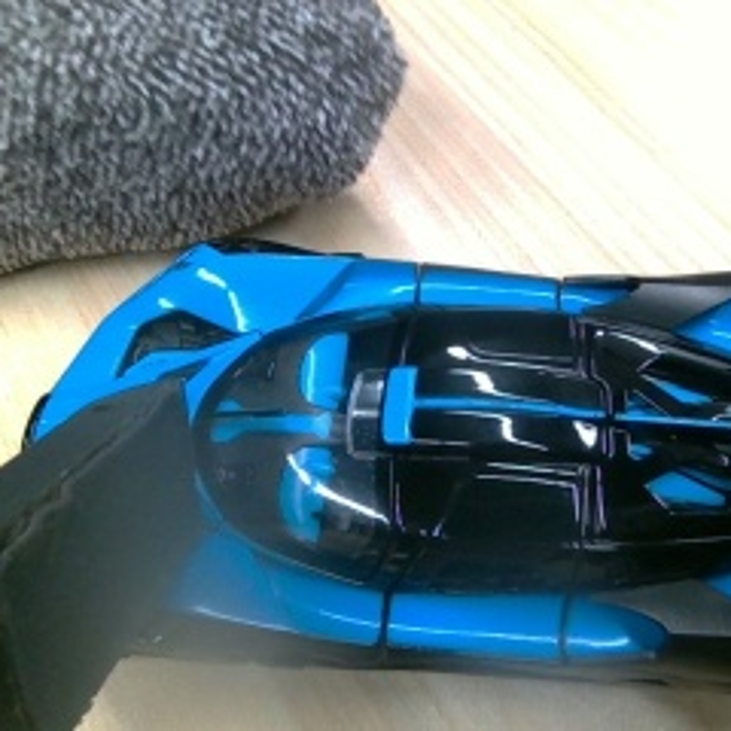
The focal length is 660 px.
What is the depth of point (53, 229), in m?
0.13
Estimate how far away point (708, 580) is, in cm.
8.8
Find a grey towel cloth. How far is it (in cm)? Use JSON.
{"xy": [175, 114], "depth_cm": 11.7}
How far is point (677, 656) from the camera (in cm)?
8.5
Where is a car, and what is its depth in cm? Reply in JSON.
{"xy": [522, 458], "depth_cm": 8.9}
